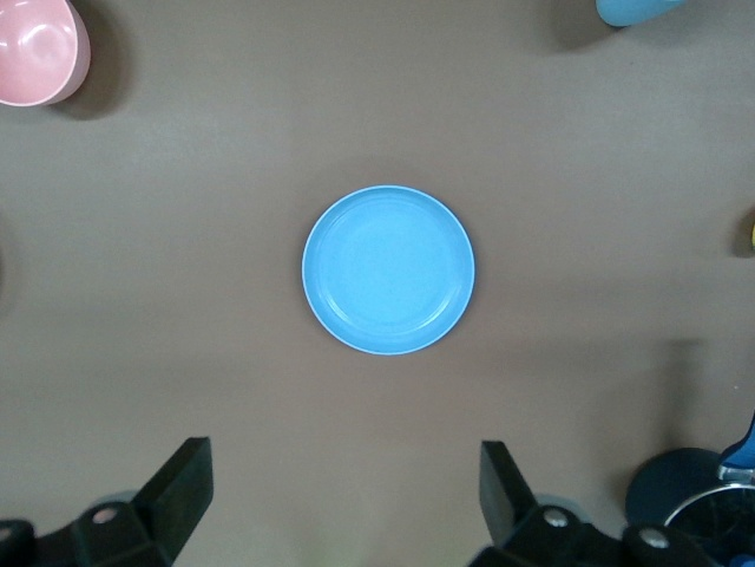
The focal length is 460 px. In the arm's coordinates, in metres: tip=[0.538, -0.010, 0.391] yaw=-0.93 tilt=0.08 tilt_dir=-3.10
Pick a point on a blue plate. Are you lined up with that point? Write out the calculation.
Blue plate: at (388, 268)
Spot straight below the gripper: (383, 276)
Error right in the picture: about 0.006 m
Error up in the picture: about 0.009 m
Picture right, in the arm's axes = (cos(yaw), sin(yaw)) = (cos(-0.93), sin(-0.93)) = (0.598, -0.802)
Picture up, in the arm's axes = (-sin(yaw), cos(yaw)) = (0.802, 0.598)
Move = error right * picture right + error up * picture up = 0.006 * (0.598, -0.802) + 0.009 * (0.802, 0.598) = (0.011, 0.001) m
New position = tip + move = (0.538, -0.010) + (0.011, 0.001) = (0.549, -0.009) m
Distance to move = sqrt(0.011^2 + 0.001^2) = 0.011 m
Lined up (within 0.02 m)? 0.011 < 0.02, so yes
